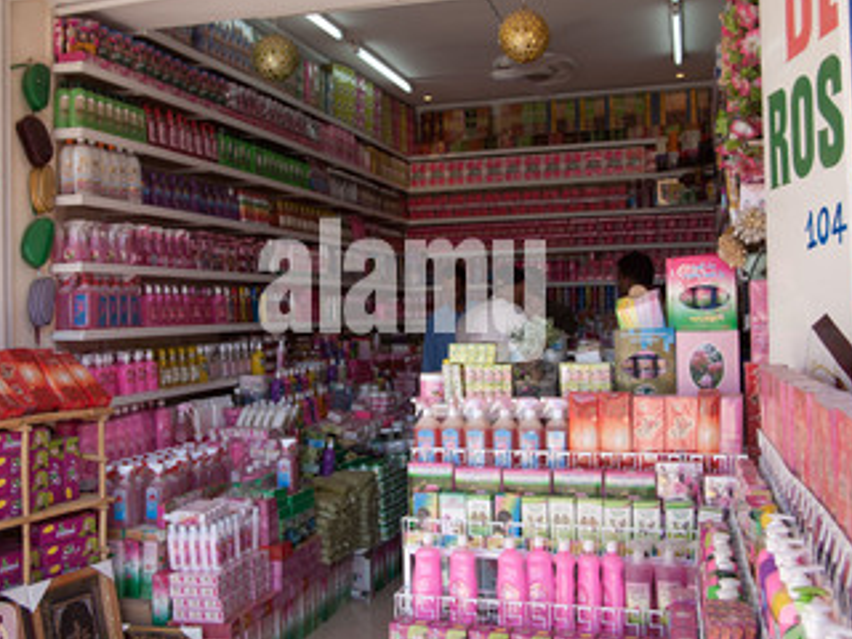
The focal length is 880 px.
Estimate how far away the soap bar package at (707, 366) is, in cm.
337.7
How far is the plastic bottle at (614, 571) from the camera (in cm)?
271.3
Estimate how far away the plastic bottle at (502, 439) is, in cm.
320.5
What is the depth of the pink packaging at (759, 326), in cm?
329.7
